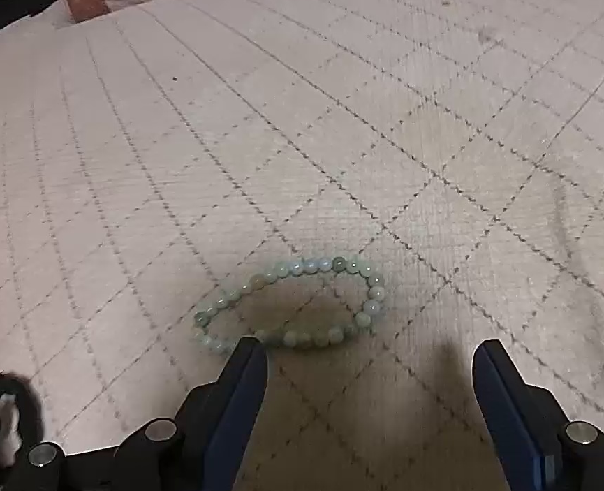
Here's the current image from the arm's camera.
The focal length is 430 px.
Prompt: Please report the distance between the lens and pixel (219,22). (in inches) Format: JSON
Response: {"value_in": 12.0}

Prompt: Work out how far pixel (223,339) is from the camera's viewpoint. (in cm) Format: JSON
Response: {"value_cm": 16.2}

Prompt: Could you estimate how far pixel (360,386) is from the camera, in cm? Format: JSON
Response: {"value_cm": 14.1}

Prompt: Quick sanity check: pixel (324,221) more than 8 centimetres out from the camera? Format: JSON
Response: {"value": true}

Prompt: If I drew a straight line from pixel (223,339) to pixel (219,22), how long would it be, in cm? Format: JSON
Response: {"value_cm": 25.7}

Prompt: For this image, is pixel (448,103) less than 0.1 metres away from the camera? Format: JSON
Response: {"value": false}

